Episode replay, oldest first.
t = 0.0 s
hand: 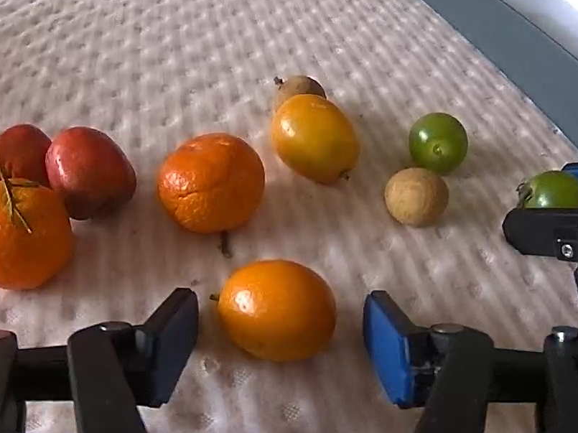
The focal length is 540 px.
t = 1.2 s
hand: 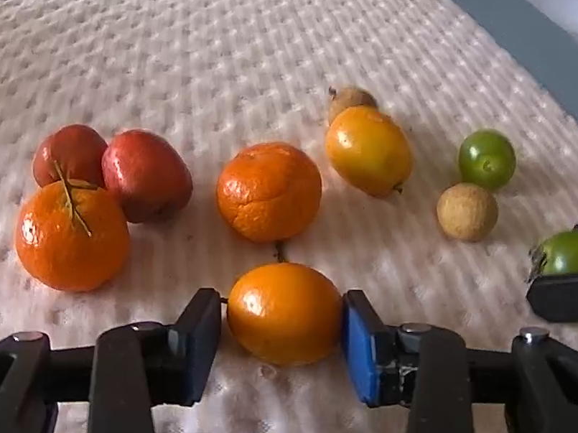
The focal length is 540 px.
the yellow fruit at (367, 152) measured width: 1.5 inches
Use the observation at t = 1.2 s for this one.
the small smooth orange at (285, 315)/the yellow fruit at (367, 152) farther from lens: The yellow fruit
